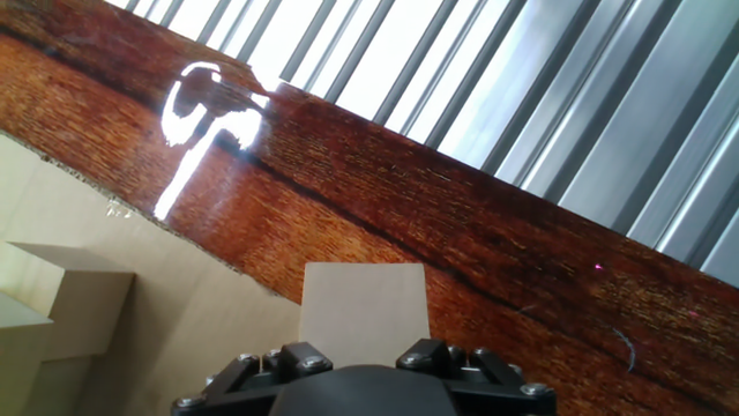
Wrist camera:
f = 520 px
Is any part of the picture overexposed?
Yes, the area at the top is blown out to white, and there's a bright glare on the glossy brown strip.

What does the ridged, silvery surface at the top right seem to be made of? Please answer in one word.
Metal

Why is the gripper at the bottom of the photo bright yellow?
The gripper isn't yellow; it's black.

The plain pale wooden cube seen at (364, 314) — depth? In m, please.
0.219

